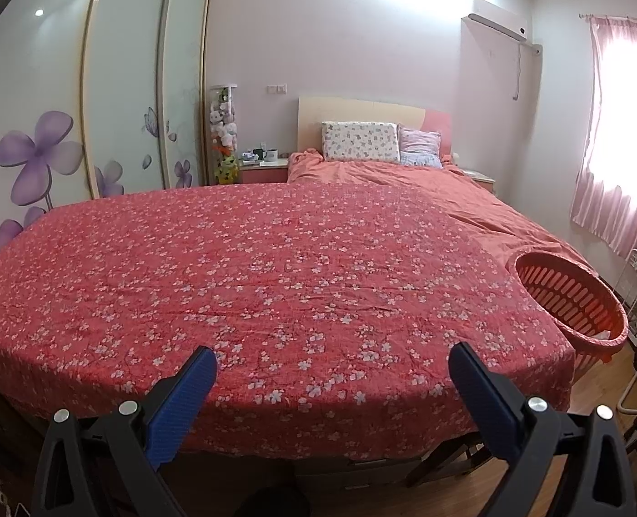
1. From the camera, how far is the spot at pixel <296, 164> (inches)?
84 in or so.
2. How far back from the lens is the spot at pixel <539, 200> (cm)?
Close to 247 cm.
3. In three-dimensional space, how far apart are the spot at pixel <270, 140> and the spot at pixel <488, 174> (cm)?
It's about 251 cm.
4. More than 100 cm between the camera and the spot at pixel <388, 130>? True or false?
True.
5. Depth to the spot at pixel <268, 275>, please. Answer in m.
The camera is 0.34 m from the spot at pixel <268, 275>.
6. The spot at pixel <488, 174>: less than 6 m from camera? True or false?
True.
